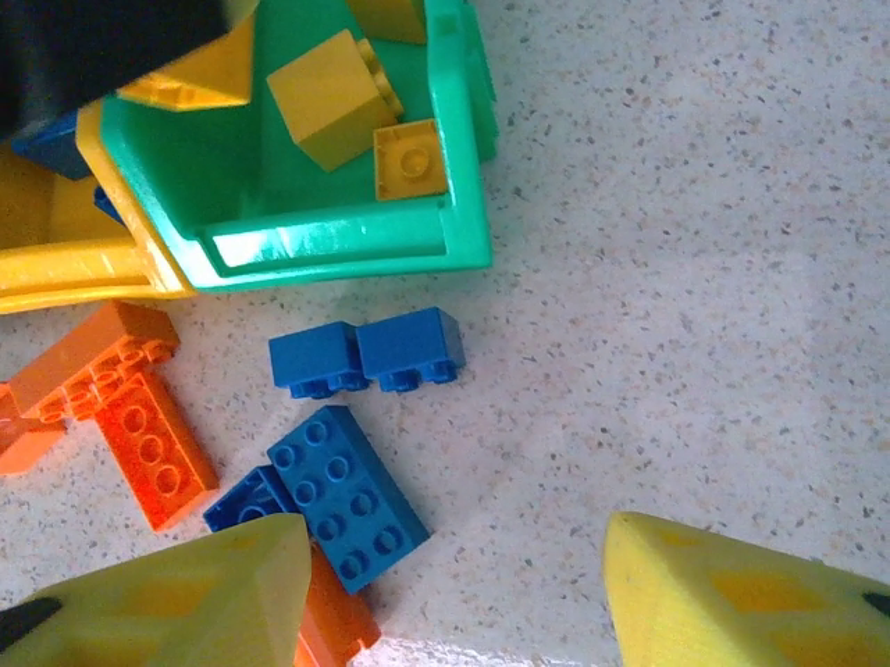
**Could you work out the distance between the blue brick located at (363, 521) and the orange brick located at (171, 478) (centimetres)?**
9.6 cm.

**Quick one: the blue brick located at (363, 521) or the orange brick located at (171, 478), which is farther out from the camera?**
The orange brick.

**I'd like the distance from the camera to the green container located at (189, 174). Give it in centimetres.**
20.1 cm.

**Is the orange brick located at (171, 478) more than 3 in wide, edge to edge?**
No.

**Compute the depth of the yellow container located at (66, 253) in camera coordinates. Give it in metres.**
0.217 m.

